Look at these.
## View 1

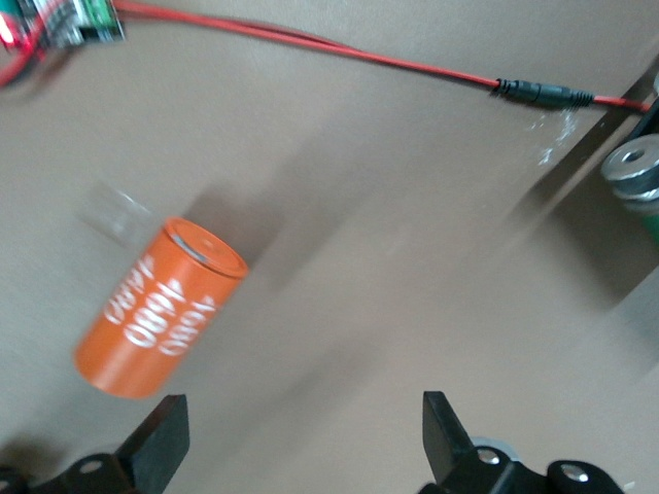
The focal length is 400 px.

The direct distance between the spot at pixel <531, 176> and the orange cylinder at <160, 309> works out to 220 mm.
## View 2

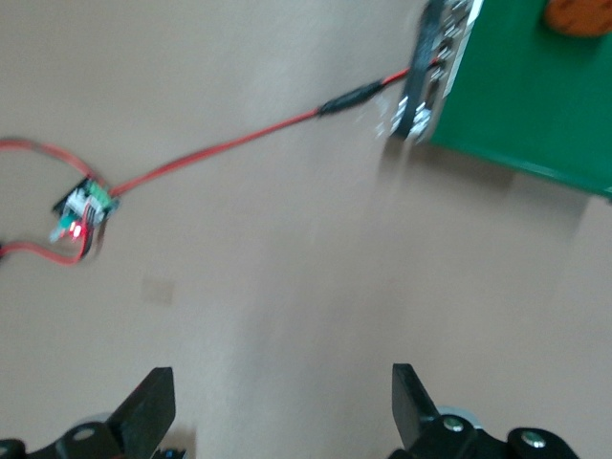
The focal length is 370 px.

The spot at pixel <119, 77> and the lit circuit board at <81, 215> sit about 122 mm from each other.
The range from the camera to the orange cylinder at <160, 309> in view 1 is 178 mm.
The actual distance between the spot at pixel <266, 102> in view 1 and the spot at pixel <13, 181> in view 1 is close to 127 mm.
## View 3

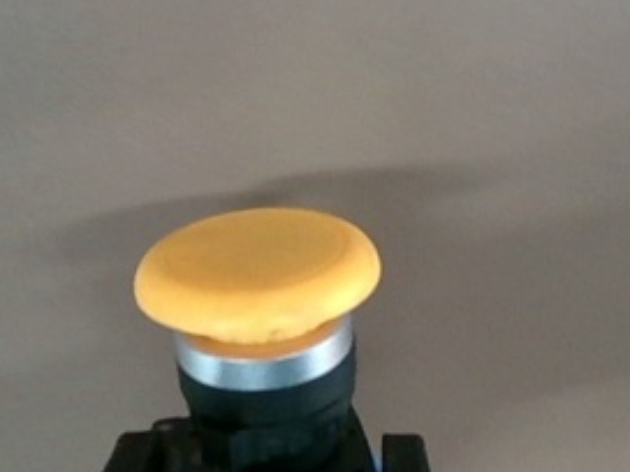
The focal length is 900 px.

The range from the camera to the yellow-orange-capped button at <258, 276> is 142 mm.
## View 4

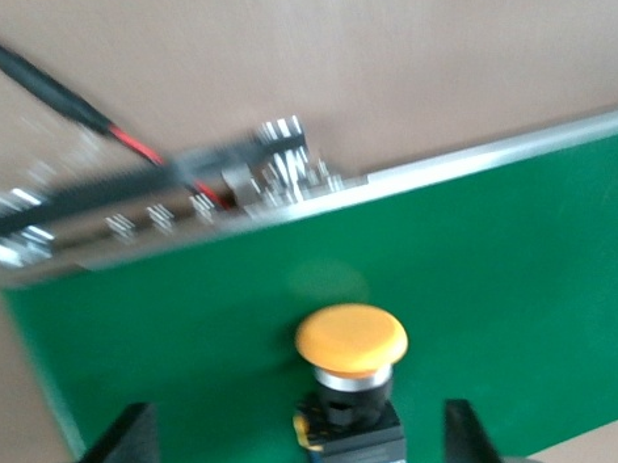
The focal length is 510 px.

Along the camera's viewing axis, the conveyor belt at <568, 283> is 220 mm out.
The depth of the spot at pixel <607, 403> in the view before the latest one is 203 mm.
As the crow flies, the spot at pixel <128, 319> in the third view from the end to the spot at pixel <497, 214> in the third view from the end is 350 mm.
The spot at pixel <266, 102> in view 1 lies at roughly 202 mm from the camera.
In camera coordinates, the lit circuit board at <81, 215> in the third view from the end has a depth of 317 mm.
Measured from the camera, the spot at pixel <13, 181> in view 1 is 189 mm away.
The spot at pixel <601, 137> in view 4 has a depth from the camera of 204 mm.
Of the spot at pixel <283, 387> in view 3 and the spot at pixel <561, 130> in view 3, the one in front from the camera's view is the spot at pixel <283, 387> in view 3.
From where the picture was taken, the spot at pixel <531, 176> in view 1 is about 241 mm away.
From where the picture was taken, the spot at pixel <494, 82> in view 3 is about 169 mm away.
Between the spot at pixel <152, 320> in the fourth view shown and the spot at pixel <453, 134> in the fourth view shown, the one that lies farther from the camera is the spot at pixel <453, 134> in the fourth view shown.
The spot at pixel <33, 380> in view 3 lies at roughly 191 mm from the camera.
